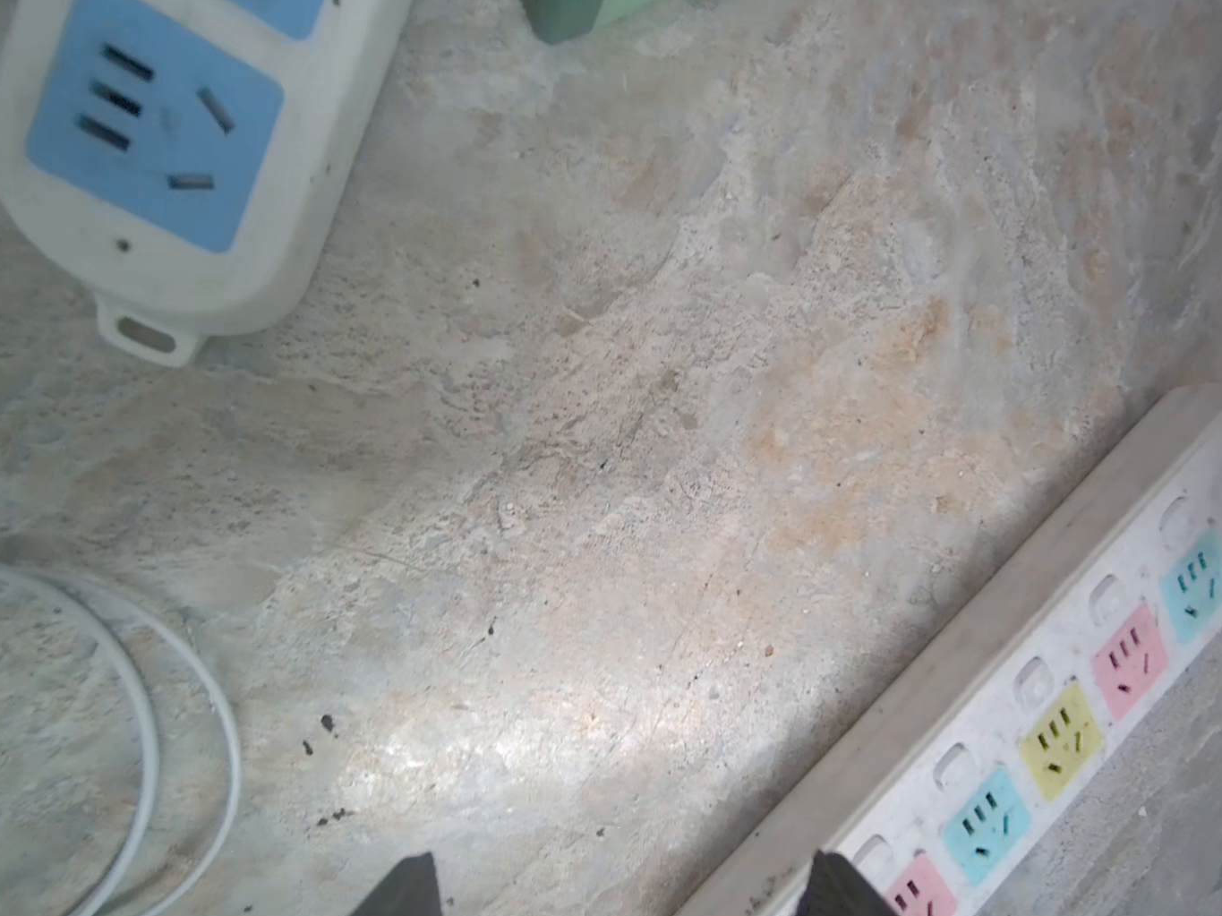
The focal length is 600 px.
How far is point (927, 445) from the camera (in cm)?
21.9
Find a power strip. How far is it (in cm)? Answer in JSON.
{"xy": [961, 766], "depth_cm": 21.1}
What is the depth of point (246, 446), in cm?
14.9
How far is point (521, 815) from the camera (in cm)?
18.9
